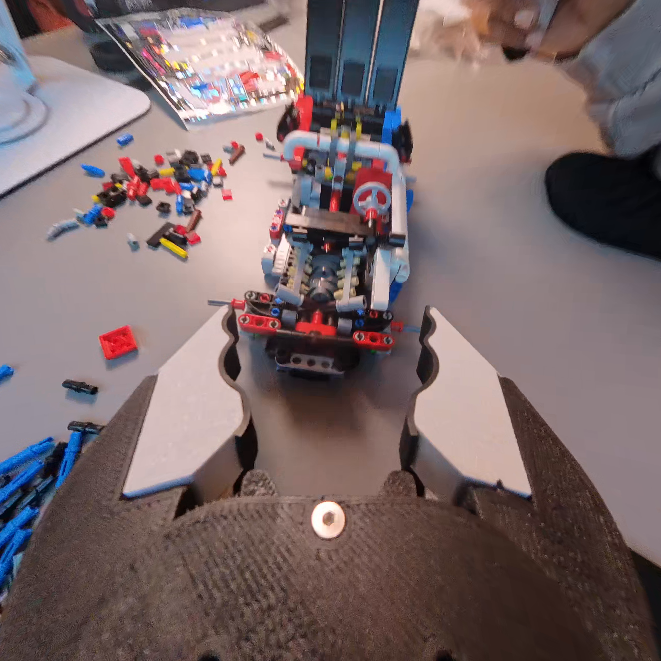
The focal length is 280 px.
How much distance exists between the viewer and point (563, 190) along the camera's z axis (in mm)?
262

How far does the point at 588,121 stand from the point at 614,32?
19.0 cm

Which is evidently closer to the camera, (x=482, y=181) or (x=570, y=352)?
(x=570, y=352)

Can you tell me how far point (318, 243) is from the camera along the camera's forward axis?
16.9 centimetres

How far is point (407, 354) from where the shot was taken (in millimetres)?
183

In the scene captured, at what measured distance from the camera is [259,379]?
0.17 metres

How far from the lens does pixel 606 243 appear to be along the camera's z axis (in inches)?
9.87

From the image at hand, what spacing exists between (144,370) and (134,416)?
0.343 ft

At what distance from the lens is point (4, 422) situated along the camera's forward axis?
14.2 centimetres

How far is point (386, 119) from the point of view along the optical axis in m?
0.20

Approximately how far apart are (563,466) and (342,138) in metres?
0.20

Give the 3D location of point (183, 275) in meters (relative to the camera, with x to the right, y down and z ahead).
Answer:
(-0.103, -0.038, 0.194)

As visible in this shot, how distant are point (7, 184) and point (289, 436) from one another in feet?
0.94

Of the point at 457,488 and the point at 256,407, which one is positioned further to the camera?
the point at 256,407

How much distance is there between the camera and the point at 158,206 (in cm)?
21.5

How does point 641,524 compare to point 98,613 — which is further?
point 641,524

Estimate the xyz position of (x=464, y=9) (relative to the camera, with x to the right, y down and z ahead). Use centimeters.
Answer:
(19.0, -45.4, 39.2)
